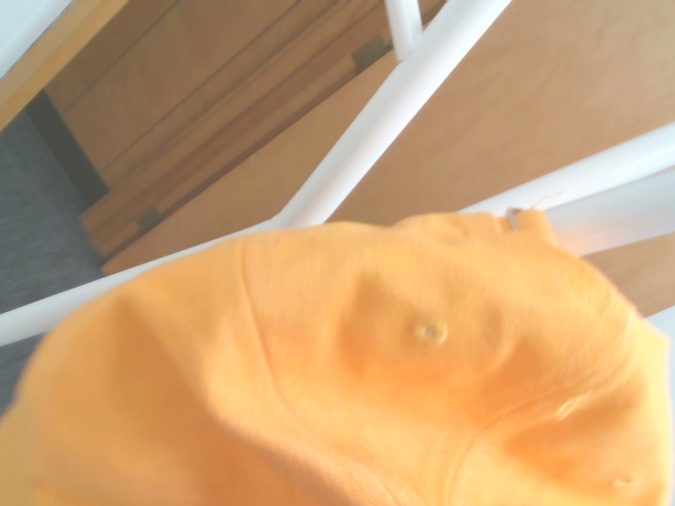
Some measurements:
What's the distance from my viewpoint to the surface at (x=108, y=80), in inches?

71.9 inches

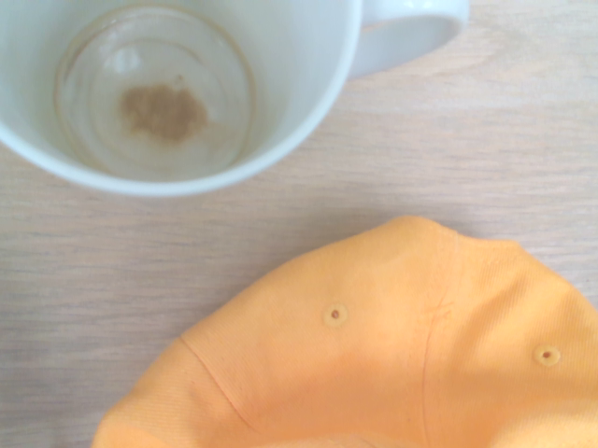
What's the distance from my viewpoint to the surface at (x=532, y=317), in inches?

6.8 inches

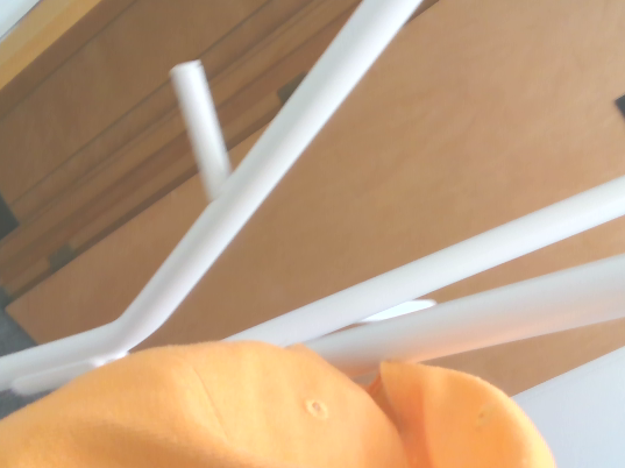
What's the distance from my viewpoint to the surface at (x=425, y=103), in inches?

61.2 inches

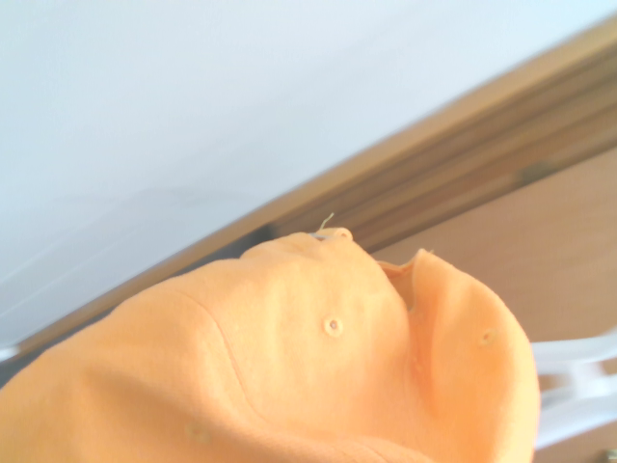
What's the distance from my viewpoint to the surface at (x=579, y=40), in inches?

27.1 inches

